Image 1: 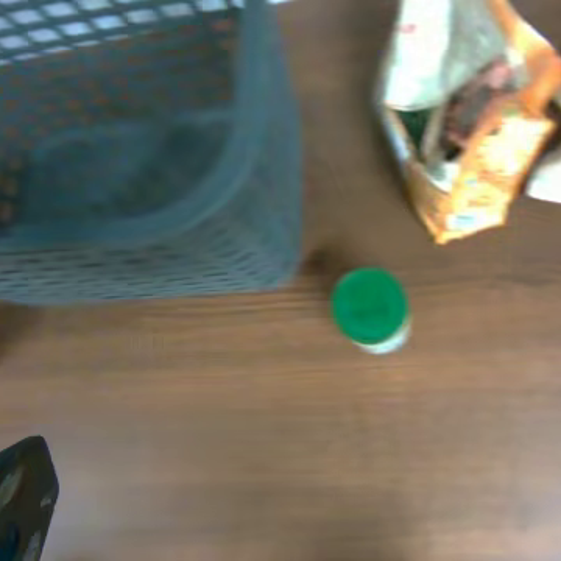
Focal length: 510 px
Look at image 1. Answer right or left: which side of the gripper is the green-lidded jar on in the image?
Right
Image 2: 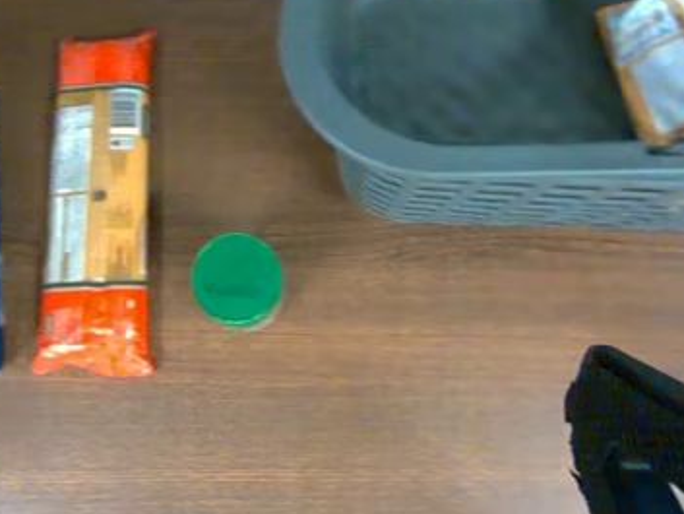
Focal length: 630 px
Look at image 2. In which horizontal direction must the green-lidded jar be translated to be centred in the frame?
Right
